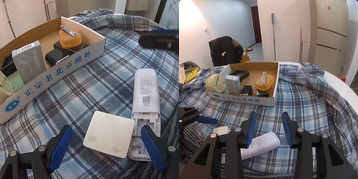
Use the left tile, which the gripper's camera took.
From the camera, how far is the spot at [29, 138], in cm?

13.0 cm.

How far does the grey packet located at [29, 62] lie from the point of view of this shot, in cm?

14.7 cm.

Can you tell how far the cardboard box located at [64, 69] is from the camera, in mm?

170 mm.

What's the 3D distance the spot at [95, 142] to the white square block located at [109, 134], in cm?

1.7 cm.

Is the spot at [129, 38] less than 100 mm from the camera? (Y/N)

N.

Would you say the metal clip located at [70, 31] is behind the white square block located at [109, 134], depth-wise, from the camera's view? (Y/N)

Y.

